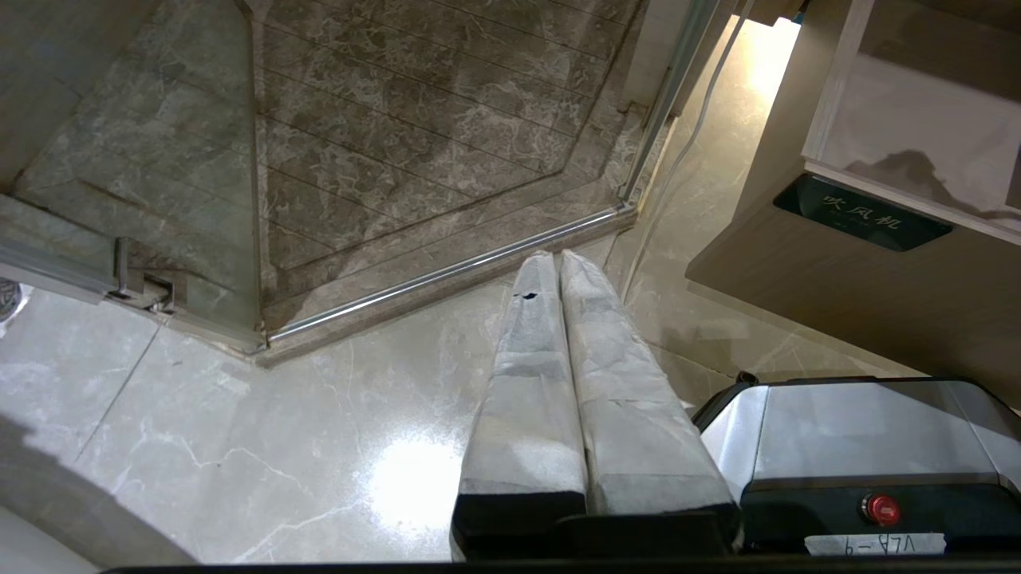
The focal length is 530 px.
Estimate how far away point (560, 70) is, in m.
0.833
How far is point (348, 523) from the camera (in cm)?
65.8
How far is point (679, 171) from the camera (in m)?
0.803
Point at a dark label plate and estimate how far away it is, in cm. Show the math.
Position in the image: (861, 215)
Edge pixels: (785, 187), (930, 241)
Size in the image = sqrt((930 - 785)^2 + (241 - 187)^2) = 155 px
True size: about 9.4 cm
Depth = focal length * true size / size in the image = 530 * 9.4 / 155 = 32.1 cm
